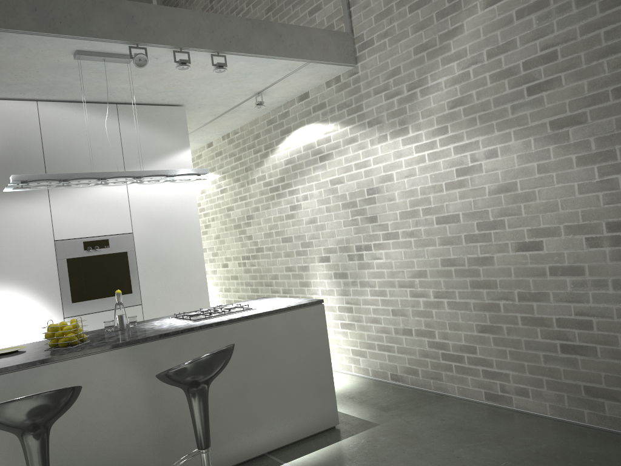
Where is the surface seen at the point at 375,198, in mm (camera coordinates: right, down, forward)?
(601, -324, 5001)

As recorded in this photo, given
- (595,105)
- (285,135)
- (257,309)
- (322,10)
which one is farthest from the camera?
(285,135)

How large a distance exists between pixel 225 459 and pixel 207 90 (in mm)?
3359

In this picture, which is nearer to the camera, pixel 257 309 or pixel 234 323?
pixel 234 323

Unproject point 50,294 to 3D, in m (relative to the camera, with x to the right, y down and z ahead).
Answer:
(-2.30, 0.54, 4.76)

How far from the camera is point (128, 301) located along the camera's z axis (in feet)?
16.9

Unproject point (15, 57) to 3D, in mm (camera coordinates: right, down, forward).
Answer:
(-2109, -1250, 3844)

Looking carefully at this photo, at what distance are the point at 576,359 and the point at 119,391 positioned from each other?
9.57ft

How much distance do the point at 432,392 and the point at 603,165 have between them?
2.35 meters

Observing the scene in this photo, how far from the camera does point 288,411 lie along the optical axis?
3.86 meters

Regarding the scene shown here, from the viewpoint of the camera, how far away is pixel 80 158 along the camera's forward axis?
5.00 metres

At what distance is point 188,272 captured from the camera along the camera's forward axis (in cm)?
551

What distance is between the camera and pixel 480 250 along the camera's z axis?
161 inches

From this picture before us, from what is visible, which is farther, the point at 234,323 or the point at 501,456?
the point at 234,323

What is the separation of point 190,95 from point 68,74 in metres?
1.26

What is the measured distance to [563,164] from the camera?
3495 millimetres

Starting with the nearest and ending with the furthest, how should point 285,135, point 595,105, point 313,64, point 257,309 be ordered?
1. point 595,105
2. point 257,309
3. point 313,64
4. point 285,135

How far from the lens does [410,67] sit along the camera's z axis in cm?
449

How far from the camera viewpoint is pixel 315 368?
158 inches

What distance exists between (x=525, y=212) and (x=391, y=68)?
1.76 m

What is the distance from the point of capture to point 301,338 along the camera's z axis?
3970 mm

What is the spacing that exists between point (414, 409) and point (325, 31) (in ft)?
10.9

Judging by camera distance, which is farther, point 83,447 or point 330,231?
point 330,231
